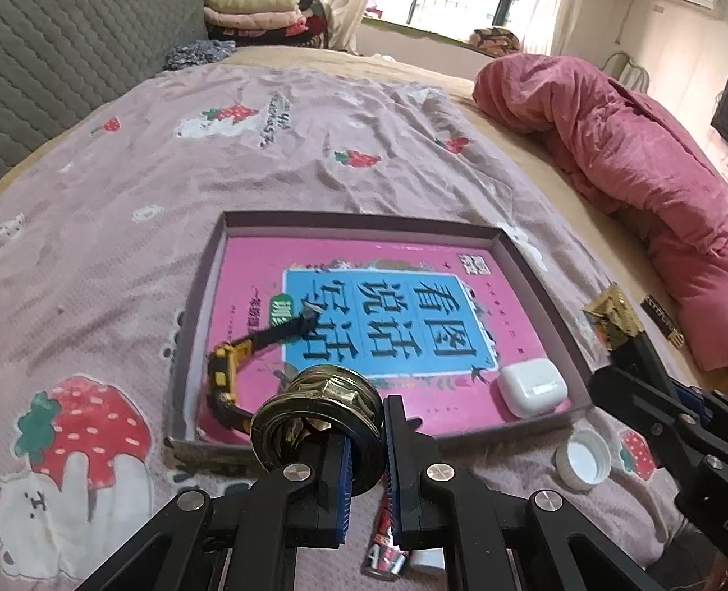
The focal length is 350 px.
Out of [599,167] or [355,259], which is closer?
[355,259]

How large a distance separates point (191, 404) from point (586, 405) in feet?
0.905

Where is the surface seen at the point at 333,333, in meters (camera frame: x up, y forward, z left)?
(-0.029, 0.260, 0.023)

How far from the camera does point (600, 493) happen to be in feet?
0.642

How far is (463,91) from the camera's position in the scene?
1216 millimetres

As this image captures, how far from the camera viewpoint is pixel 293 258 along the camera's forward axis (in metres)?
0.314

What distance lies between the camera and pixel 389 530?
166mm

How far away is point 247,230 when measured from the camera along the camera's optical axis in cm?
32.0

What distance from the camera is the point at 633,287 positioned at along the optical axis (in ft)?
1.457

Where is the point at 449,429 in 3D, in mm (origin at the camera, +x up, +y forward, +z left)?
(-90, 217, -58)

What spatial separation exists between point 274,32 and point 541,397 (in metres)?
1.893

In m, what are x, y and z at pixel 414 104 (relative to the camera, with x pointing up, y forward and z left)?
(0.477, 0.759, -0.121)

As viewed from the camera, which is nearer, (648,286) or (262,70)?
(648,286)

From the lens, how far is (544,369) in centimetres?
24.1

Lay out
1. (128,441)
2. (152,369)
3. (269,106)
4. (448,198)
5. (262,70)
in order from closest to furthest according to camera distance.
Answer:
(128,441) < (152,369) < (448,198) < (269,106) < (262,70)

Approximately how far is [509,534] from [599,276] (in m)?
0.480

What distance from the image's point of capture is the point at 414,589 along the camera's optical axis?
145 mm

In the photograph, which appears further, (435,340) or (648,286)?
(648,286)

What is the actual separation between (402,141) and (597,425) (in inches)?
20.91

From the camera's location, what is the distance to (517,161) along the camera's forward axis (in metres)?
0.694

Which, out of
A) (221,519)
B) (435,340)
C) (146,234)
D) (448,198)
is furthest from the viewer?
(448,198)

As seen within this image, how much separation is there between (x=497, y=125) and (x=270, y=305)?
0.948 metres

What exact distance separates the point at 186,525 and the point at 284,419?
0.149 feet
